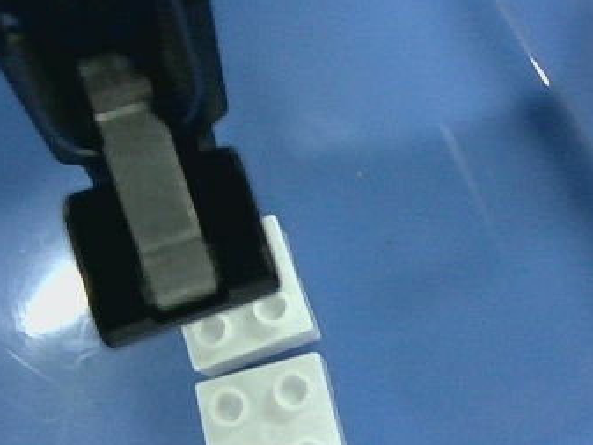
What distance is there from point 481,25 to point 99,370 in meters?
0.148

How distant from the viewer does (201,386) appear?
0.656 feet

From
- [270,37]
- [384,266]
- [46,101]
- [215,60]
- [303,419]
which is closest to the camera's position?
[46,101]

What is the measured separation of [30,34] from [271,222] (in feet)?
0.412

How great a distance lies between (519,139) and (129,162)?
0.146 metres

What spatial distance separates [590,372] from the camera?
0.208 metres

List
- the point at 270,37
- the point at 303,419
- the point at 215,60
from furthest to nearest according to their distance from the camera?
the point at 270,37 → the point at 303,419 → the point at 215,60

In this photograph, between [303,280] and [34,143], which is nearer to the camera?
[303,280]

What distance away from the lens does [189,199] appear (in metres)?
0.113

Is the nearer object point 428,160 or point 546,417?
point 546,417

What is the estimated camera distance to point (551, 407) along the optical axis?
8.16 inches

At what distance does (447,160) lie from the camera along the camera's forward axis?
0.753 feet

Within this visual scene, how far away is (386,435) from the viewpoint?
8.31 inches

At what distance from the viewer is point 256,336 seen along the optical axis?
0.205 metres

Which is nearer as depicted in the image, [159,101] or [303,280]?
[159,101]

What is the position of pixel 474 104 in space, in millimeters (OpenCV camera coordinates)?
(51, -34, 233)

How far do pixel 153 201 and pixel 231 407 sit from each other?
0.097 metres

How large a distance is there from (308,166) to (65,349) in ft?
0.280

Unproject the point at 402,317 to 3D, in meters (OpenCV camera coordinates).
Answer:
(0.028, 0.025, 0.219)

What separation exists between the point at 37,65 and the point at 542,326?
155mm

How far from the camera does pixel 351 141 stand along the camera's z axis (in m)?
0.235

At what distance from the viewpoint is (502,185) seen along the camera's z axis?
225mm

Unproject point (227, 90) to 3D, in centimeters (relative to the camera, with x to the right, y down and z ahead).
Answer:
(-2.1, -4.0, 24.5)
